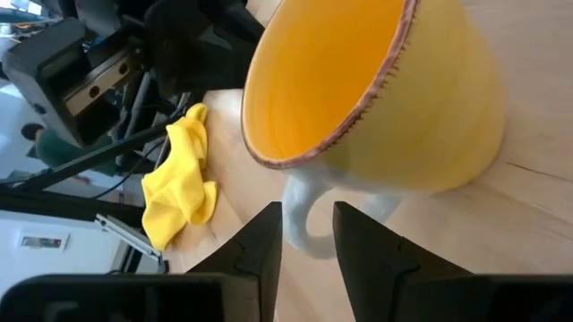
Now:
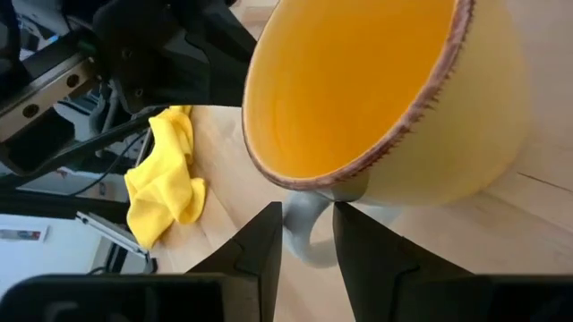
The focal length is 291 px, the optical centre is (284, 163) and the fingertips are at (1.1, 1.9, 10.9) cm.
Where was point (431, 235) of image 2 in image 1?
[426, 228]
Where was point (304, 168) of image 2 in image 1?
[297, 151]
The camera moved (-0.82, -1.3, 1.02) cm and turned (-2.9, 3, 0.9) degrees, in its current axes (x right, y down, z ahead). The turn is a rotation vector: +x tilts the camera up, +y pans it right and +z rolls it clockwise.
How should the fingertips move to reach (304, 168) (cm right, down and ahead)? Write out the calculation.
Match in image 1: (297, 151)
Lens distortion: small
Without the rotation = (297, 151) rotated by (2.9, -3, -0.9) degrees = (281, 136)
Shift in y = 136 - 168 = -32 px
Pixels from centre = 136 - 163 = -27 px
Depth = (focal length * move down - pixels from centre * move ahead) / shift = (291 * (-1.3) - (-27) * 1.02) / (-32) = (-378.3 - (-27.54)) / (-32) = -350.76 / (-32) = 11.0 cm
Right of the camera = (x - centre x) * depth / focal length = (304 - 284) * 11.0 / 291 = 0.8 cm
Down from the camera = (y - centre y) * depth / focal length = (168 - 163) * 11.0 / 291 = 0.2 cm
Offset = (right, down, depth) - fingertips = (0.8, 0.2, 11.0) - (1.1, 1.9, 10.9) = (-0.3, -1.7, 0.1) cm
Would the fingertips close on that exact spot? maybe
